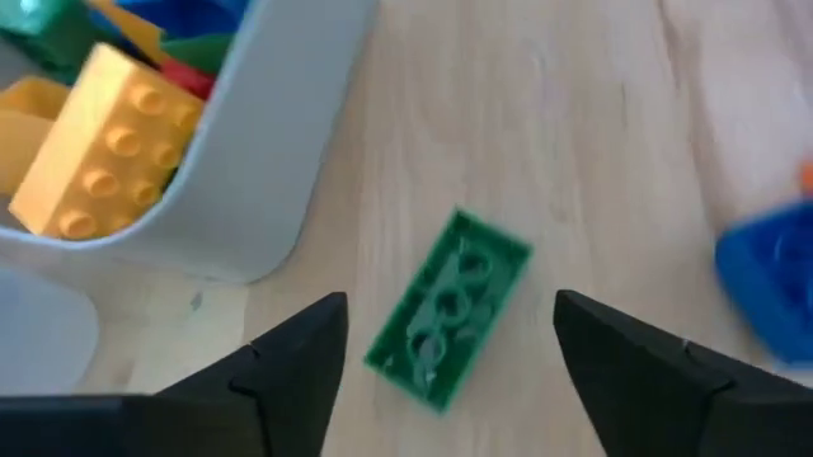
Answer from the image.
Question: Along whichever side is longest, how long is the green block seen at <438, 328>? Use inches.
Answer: Somewhere around 2.5 inches.

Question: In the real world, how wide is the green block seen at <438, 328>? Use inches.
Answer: It measures about 1.3 inches.

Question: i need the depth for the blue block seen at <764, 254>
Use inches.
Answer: Estimated at 5.4 inches.

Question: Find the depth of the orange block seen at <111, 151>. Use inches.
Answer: Roughly 5.4 inches.

